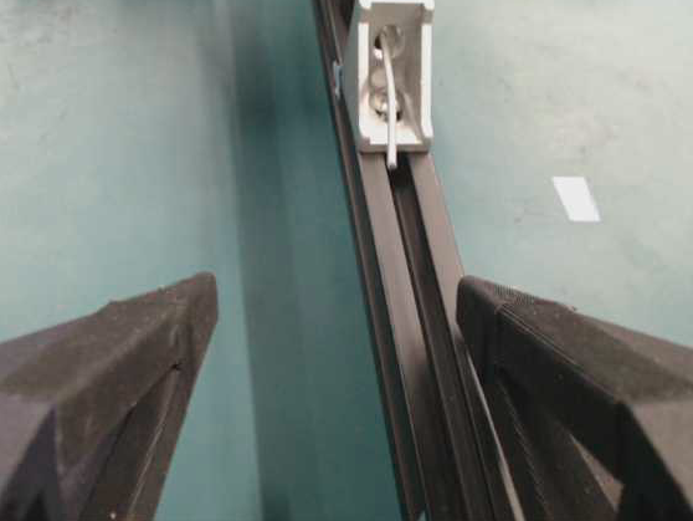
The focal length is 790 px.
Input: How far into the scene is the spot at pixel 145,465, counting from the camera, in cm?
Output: I'd estimate 12.1 cm.
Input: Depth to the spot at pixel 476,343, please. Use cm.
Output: Its depth is about 15.5 cm.
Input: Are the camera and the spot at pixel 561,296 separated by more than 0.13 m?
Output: Yes
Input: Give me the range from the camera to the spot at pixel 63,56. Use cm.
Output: It's roughly 25.1 cm from the lens.
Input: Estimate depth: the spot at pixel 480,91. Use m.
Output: Somewhere near 0.272 m.
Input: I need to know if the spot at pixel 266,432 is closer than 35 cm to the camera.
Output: Yes
